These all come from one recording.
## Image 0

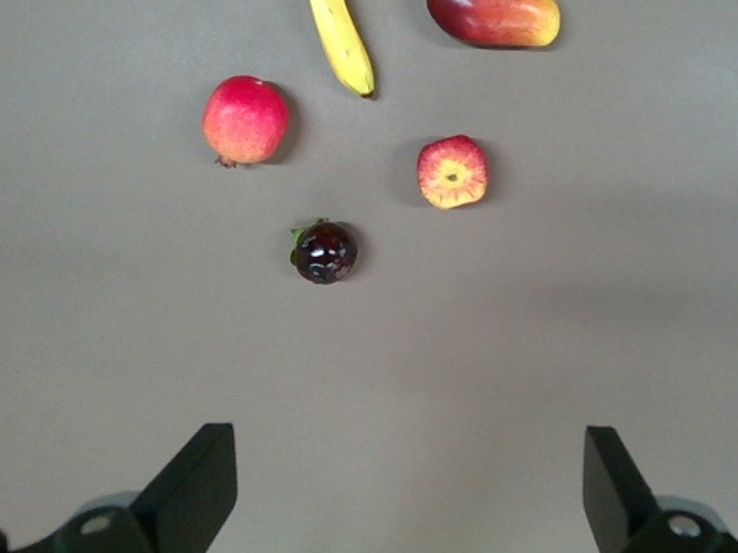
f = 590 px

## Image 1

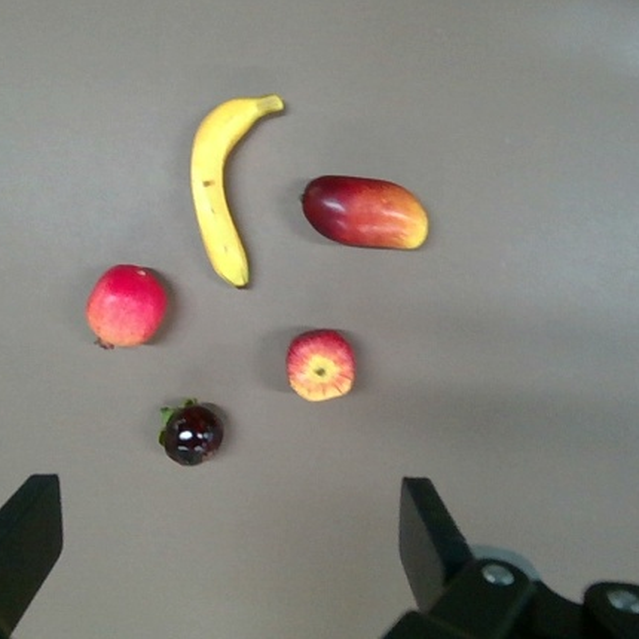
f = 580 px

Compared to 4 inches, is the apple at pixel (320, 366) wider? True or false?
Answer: false
